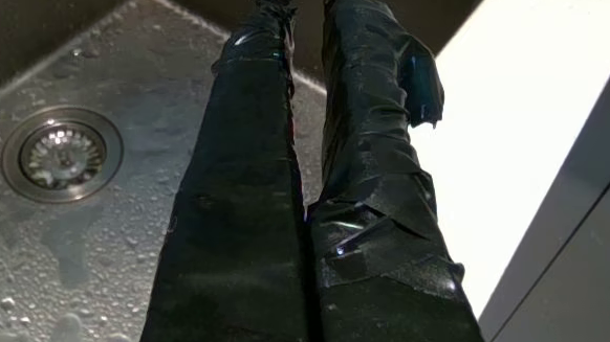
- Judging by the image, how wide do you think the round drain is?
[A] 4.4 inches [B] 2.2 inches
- [A]
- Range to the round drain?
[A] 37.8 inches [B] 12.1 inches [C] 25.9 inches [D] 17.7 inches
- [C]
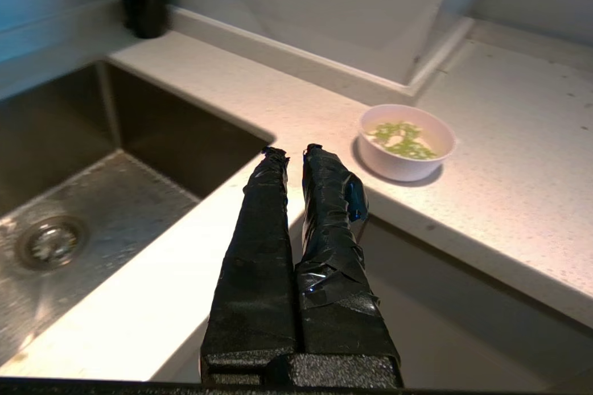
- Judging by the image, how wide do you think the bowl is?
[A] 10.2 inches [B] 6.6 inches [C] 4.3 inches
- [C]
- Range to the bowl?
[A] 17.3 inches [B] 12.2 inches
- [A]
